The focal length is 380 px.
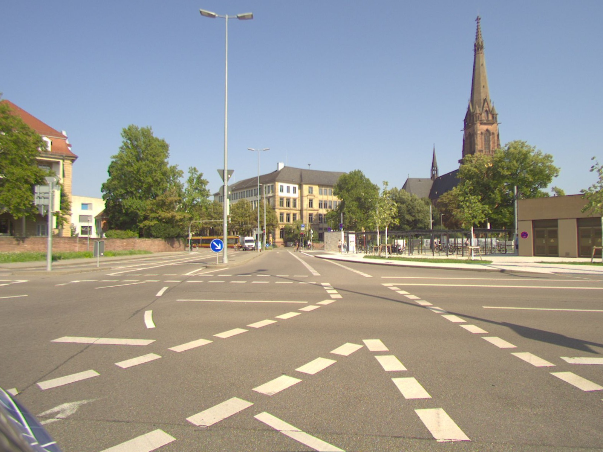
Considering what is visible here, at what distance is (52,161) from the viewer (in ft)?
194

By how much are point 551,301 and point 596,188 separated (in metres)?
16.7

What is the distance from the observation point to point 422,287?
10.3 meters

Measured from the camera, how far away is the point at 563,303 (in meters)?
7.72

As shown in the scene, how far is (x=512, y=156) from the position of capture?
2743 inches

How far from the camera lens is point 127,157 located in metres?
66.5

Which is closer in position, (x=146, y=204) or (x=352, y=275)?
(x=352, y=275)

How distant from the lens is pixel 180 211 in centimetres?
7233

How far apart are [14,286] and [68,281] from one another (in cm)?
142

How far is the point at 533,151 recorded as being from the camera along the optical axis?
68501mm

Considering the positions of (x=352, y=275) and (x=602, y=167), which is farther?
(x=602, y=167)

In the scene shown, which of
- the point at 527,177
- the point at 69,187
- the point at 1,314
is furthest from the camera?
the point at 527,177

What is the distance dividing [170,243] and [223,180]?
52.6 meters

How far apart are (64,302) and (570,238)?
3122 centimetres

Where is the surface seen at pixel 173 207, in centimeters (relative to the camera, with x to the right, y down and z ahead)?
(-2420, -344, 7220)

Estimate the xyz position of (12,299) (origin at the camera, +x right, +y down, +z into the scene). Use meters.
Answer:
(-6.71, 1.66, 9.02)

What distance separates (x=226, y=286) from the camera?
11.1 metres

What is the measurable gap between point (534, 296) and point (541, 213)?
24.1 meters

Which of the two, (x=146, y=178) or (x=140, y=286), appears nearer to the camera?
(x=140, y=286)

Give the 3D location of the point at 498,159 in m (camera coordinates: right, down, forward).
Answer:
(37.96, -12.45, 70.94)

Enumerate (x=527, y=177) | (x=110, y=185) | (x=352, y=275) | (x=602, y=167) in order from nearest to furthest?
(x=352, y=275) < (x=602, y=167) < (x=527, y=177) < (x=110, y=185)

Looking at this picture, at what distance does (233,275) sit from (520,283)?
372 inches

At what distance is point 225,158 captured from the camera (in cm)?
1880
